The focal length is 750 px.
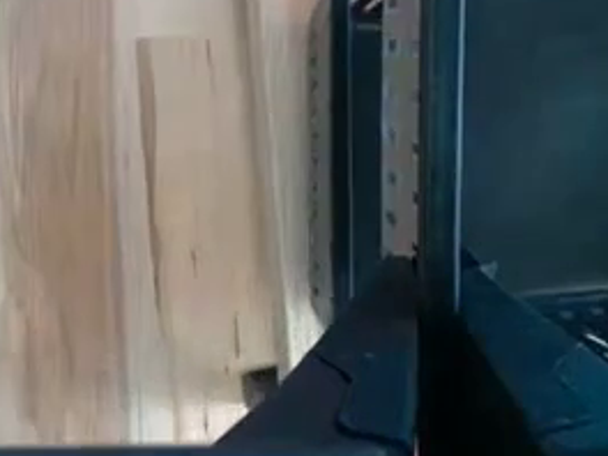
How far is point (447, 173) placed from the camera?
9.0 cm

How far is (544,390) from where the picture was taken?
0.067m

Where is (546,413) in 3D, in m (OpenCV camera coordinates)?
(0.021, 0.016, 0.063)

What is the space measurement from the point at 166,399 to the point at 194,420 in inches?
0.48

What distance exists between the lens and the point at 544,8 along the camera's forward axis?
0.194 meters

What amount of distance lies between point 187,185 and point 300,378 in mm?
189

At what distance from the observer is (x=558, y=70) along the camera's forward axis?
19.8 cm

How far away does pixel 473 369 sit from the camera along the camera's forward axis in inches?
3.09

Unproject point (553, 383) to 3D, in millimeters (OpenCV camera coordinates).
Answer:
(23, 14, 68)

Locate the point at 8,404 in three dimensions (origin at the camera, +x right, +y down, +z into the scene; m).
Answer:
(-0.089, 0.053, 0.238)

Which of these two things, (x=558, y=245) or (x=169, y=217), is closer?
(x=558, y=245)

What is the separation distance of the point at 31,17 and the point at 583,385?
213 millimetres

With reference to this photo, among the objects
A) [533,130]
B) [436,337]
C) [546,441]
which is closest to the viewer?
[546,441]

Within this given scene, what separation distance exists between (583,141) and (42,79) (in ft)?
0.538

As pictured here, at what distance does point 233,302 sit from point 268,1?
0.338ft

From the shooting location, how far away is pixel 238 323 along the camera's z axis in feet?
0.862

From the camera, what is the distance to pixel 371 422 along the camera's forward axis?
2.45 inches

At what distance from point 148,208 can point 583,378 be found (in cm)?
19.7

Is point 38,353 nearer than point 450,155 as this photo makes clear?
No

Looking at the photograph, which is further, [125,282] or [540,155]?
[125,282]

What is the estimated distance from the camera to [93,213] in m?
0.243

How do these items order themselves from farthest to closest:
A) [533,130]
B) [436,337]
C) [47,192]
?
[47,192]
[533,130]
[436,337]

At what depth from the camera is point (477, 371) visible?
0.077 m
